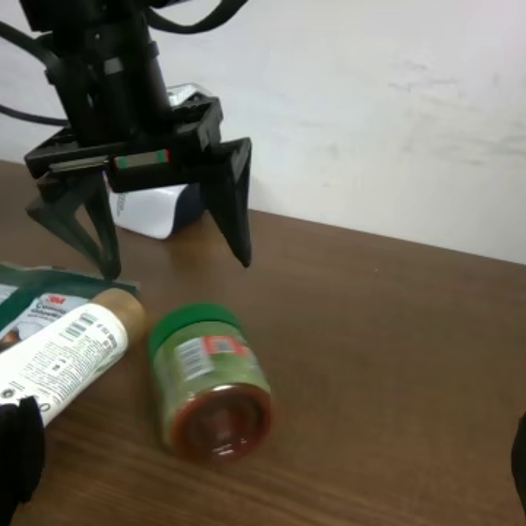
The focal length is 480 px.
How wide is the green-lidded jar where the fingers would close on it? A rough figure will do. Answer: 6 cm
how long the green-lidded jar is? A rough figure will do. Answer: 10 cm
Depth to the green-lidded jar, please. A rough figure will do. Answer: 26 cm
